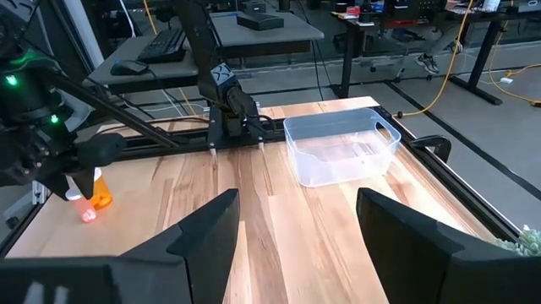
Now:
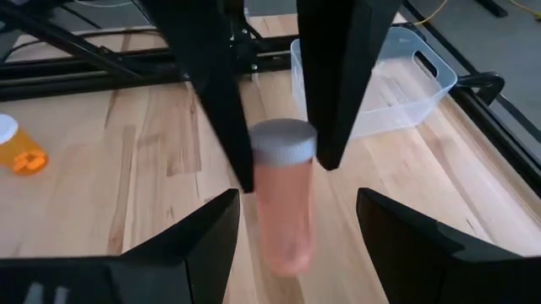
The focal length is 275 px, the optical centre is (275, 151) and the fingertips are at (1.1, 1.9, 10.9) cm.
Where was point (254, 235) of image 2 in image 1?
[252, 248]
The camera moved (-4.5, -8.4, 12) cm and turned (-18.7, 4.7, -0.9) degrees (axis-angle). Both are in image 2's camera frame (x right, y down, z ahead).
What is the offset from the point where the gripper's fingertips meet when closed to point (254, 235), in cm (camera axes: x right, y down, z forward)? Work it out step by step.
Same point in image 1: (252, 248)
Lens distortion: small
Corrected for the turn = (252, 248) rotated by (18.7, -4.7, 0.9) degrees = (230, 154)
Disparity in y = 154 - 235 = -81 px
Pixels from centre = 154 - 151 = 3 px
Depth = (focal length * move down - pixels from centre * move ahead) / disparity = (275 * (-8.4) - 3 * 12) / (-81) = (-2310 - 36) / (-81) = -2346 / (-81) = 29.0 cm
Right of the camera = (x - centre x) * depth / focal length = (254 - 275) * 29.0 / 275 = -2.2 cm
Down from the camera = (y - centre y) * depth / focal length = (235 - 151) * 29.0 / 275 = 8.9 cm
Offset = (right, down, depth) - fingertips = (-2.2, 8.9, 29.0) - (1.1, 1.9, 10.9) = (-3.3, 7.0, 18.1) cm
Between the fingers? no
